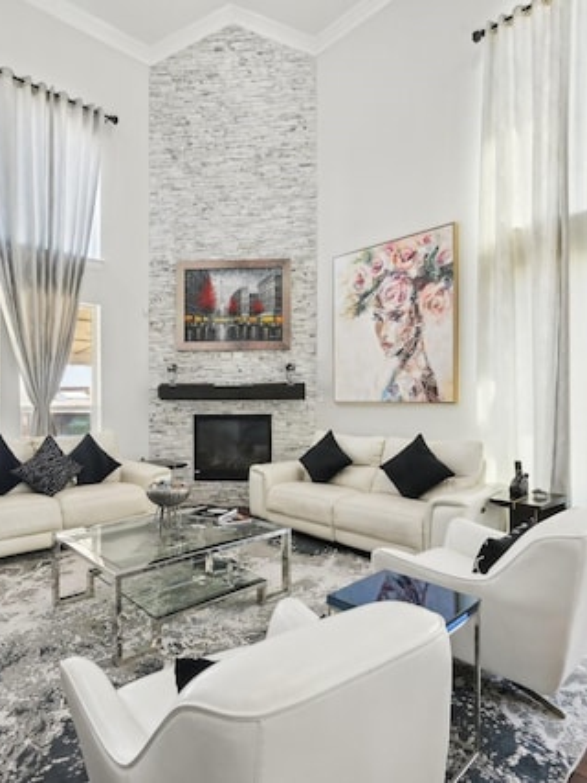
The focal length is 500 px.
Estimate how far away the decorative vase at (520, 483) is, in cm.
368.7
